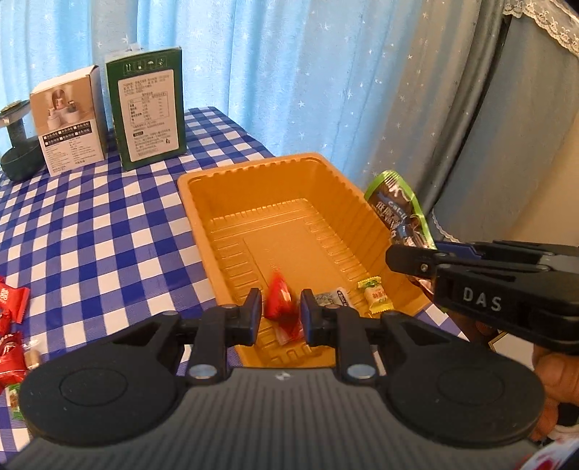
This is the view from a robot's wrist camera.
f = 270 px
- I'd like the distance from the camera to the spot at pixel (425, 352). Measure in cm. Leave out the unit.
= 6.2
- What's the camera's distance to the spot at pixel (88, 106) in cm? Leave out the unit.
= 36.2
- In this image, is the spot at pixel (202, 333) over 3 cm away from the camera? Write 1 for yes and 0 for no.
= 1
- What's the z-distance of the spot at pixel (94, 73) from the camera in cm? Leave out the unit.
= 35.2
- How far is the spot at pixel (202, 333) to the spot at pixel (88, 106) in cm? Leave out the unit.
= 50.5
